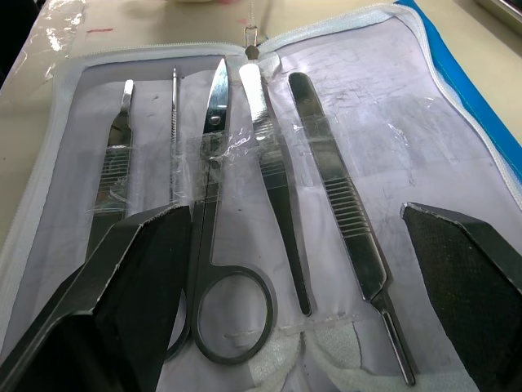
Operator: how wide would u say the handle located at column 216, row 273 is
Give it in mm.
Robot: 23 mm
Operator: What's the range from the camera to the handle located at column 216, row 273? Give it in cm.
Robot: 10 cm
